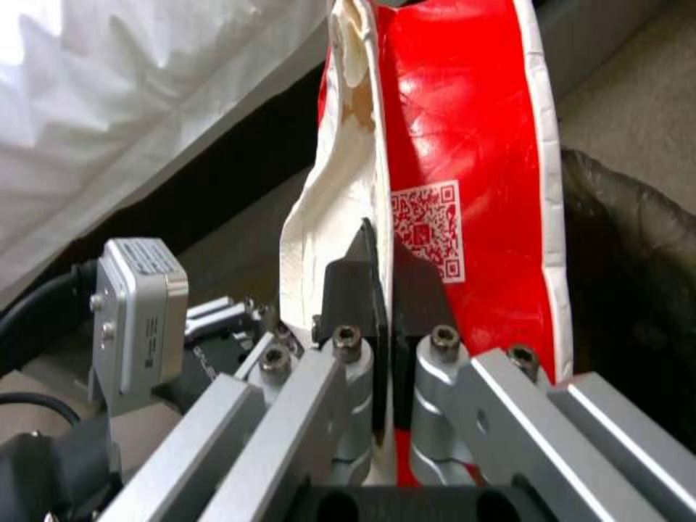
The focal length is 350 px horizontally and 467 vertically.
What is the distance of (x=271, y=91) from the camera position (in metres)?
0.451

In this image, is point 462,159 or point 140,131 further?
point 140,131

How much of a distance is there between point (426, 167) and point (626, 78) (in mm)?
820

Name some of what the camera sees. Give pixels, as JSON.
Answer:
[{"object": "printed QR code", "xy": [428, 228]}]

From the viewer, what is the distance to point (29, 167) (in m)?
0.472

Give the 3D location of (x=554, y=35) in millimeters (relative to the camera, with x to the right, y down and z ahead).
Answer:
(374, -312, 630)

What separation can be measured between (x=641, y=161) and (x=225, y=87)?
0.708 m

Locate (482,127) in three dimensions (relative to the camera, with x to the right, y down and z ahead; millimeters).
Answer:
(56, -43, 146)

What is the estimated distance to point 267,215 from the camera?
66.6 cm

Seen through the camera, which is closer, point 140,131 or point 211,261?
point 140,131

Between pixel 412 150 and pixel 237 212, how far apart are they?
55.6cm

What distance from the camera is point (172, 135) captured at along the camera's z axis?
0.454m

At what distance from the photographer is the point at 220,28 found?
0.391 m

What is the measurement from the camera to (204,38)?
0.392 meters

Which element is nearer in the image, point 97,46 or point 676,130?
point 97,46

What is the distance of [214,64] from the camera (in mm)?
406

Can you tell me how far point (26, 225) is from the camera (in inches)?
20.81
